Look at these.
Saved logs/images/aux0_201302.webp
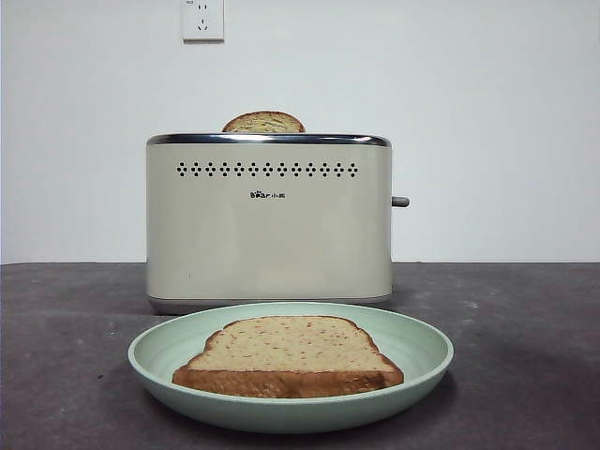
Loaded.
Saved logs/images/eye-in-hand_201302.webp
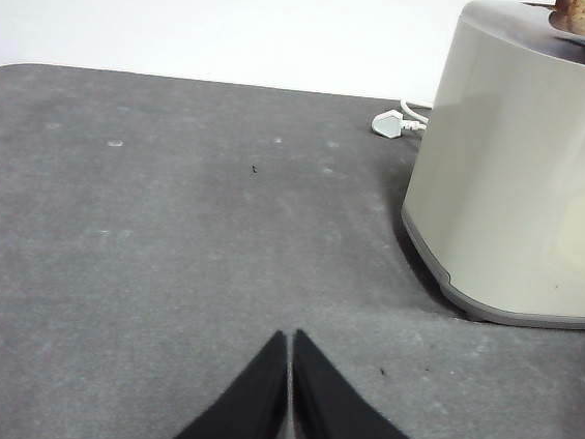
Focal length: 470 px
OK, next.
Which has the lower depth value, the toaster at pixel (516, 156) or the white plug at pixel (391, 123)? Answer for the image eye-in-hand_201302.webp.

the toaster

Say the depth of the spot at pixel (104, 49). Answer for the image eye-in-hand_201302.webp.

67.0 cm

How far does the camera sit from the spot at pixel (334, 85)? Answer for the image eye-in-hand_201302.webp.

73.0 cm

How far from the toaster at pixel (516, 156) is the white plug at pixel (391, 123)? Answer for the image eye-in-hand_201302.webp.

35.3 cm

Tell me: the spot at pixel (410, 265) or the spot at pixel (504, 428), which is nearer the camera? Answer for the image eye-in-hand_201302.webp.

the spot at pixel (504, 428)

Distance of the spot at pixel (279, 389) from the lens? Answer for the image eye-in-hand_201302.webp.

10.1 cm

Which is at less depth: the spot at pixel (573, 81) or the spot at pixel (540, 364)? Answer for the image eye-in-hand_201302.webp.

the spot at pixel (573, 81)

